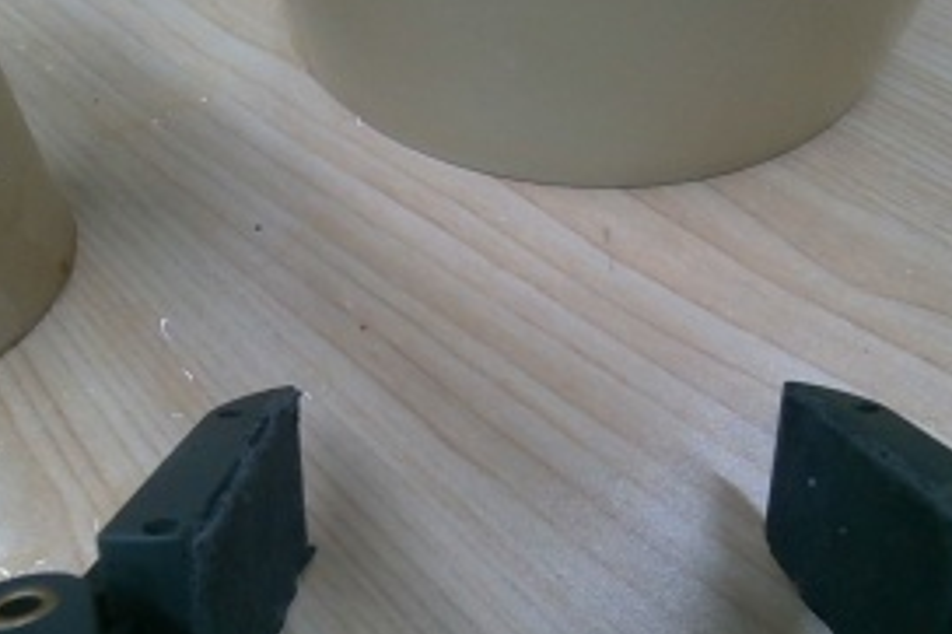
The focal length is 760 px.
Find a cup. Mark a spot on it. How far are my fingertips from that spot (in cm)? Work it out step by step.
Where the fingertips would meet: pixel (531, 425), depth ≈ 11.2 cm
Cup: pixel (589, 75), depth ≈ 11.8 cm
Forward = object depth − fingertip depth = 11.8 − 11.2 = 0.6 cm
Right of the fingertips ≈ 1.0 cm
Down from the fingertips ≈ -5.4 cm
Total distance = √(forward² + right² + down²) = √(0.6² + 1.0² + (-5.4)²) = 5.5 cm
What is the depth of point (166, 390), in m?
0.118
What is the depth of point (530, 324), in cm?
12.4
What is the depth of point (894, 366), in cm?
11.9
